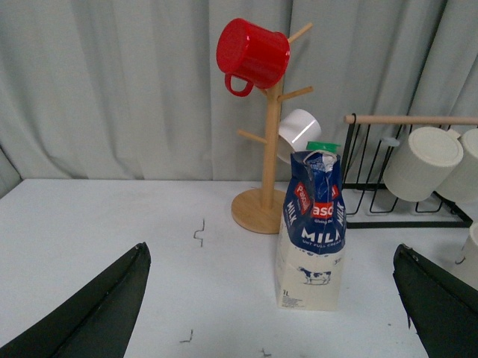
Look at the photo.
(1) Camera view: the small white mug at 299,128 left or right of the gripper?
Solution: right
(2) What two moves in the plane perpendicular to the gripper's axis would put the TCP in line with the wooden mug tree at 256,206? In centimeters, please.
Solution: 2.3 cm right, 23.4 cm down
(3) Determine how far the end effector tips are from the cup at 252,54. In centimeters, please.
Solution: 30.4 cm
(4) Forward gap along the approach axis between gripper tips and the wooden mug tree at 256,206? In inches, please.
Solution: 14.3 in
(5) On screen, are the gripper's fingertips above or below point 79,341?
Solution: above
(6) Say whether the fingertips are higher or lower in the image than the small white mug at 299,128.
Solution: lower
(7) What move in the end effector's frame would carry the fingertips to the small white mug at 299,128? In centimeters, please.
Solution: 8.9 cm right, 9.3 cm down, 37.8 cm forward
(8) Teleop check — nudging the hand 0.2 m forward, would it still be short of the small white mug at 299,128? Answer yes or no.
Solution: yes
